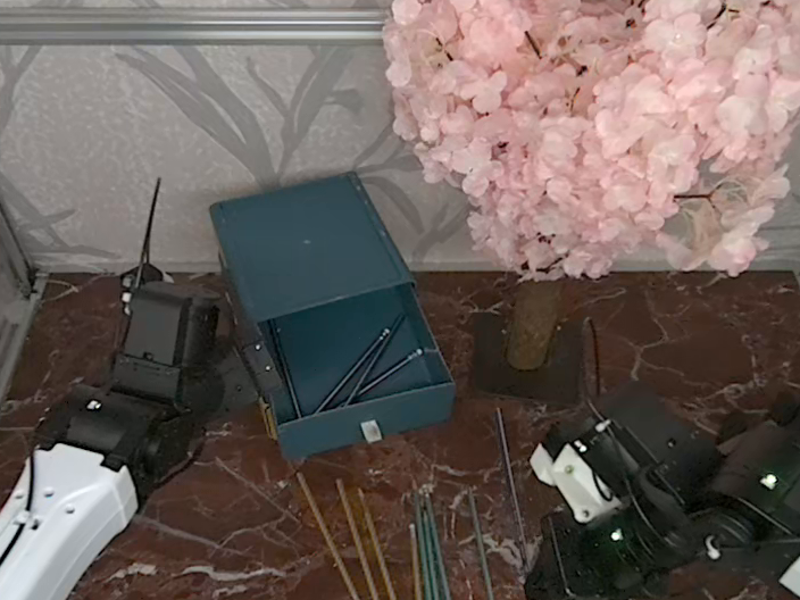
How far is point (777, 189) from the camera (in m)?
0.69
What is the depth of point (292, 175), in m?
1.15
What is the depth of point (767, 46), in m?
0.57
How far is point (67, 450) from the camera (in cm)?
53.4
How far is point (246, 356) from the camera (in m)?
0.75
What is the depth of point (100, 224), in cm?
120.9
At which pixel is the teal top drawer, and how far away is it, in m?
(367, 369), 0.913 m
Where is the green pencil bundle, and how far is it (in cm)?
(434, 559), 93.7 cm
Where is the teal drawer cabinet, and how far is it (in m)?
(348, 341), 0.932 m
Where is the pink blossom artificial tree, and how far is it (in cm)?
(591, 89), 63.5 cm
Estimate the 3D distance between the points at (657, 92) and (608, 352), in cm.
56.1
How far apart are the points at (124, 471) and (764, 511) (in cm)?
38.4
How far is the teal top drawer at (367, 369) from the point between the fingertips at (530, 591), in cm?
30.7
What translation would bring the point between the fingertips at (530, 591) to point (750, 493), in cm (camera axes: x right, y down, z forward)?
8.8, -12.4, -22.7
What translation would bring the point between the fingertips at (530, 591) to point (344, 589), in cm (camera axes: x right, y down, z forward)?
-16.7, 6.1, 21.2
